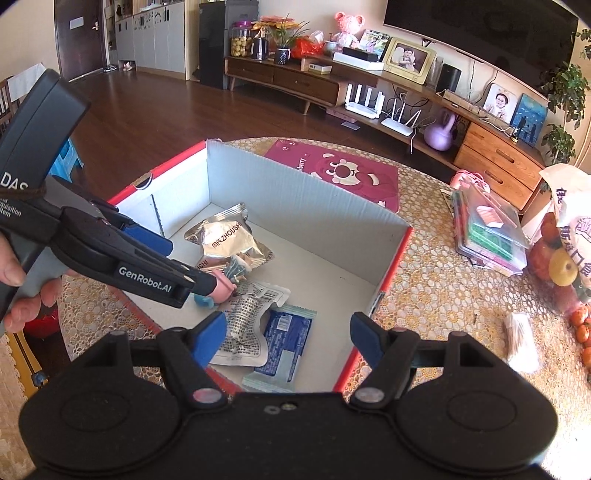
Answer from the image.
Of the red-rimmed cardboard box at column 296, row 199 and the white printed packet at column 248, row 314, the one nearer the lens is the white printed packet.
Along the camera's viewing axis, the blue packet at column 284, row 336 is 268 mm out.
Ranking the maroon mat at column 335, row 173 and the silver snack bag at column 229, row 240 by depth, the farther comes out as the maroon mat.
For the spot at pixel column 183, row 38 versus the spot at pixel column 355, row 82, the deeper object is the spot at pixel column 183, row 38.
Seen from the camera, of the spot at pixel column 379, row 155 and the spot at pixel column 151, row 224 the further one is the spot at pixel column 379, row 155.
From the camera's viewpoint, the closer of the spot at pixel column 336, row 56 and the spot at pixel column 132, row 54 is the spot at pixel column 336, row 56.
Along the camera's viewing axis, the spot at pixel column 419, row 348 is 83 mm out.
